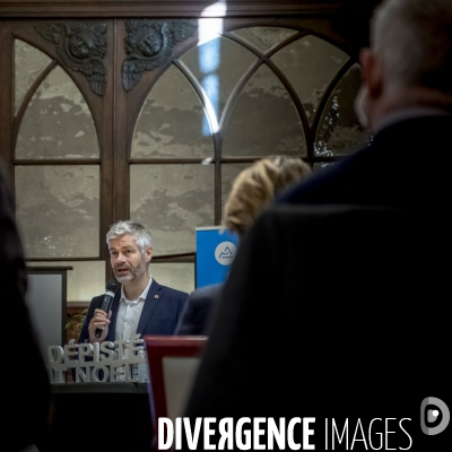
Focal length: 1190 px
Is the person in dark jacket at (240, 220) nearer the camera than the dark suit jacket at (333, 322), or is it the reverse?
the dark suit jacket
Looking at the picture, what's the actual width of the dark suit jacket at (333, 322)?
about 0.51 m
